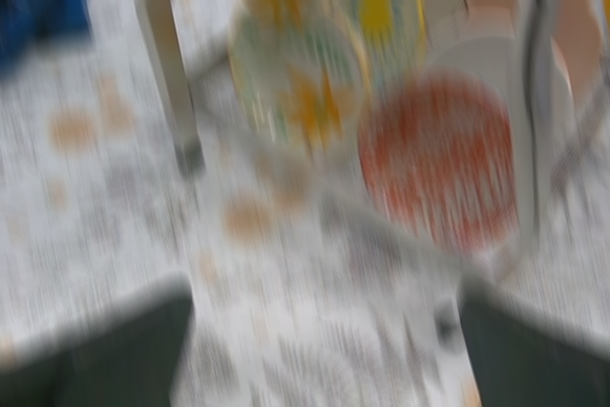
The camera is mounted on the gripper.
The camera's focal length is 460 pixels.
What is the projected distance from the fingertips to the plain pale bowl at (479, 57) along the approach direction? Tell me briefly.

About 21.5 centimeters.

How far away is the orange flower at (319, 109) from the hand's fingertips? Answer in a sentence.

It measures 25.2 centimeters.

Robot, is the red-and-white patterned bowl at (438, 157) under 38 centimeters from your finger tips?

yep

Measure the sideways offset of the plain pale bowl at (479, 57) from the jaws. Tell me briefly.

10.2 centimeters to the right or so.

